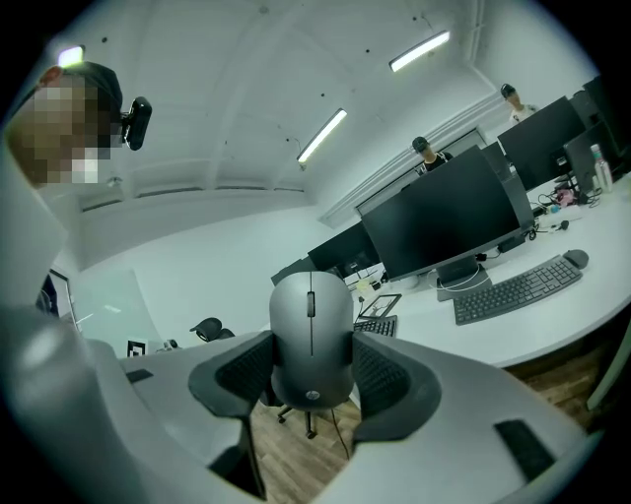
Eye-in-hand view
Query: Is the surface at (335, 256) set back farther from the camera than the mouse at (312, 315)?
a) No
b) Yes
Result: b) Yes
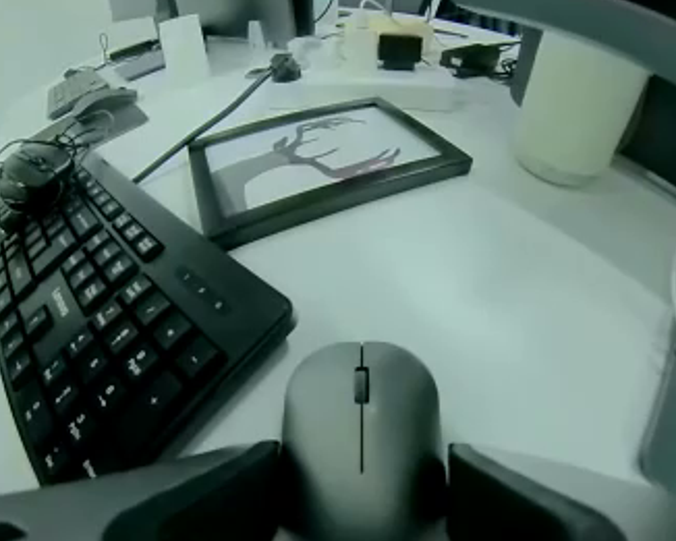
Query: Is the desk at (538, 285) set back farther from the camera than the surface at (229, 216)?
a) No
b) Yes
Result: a) No
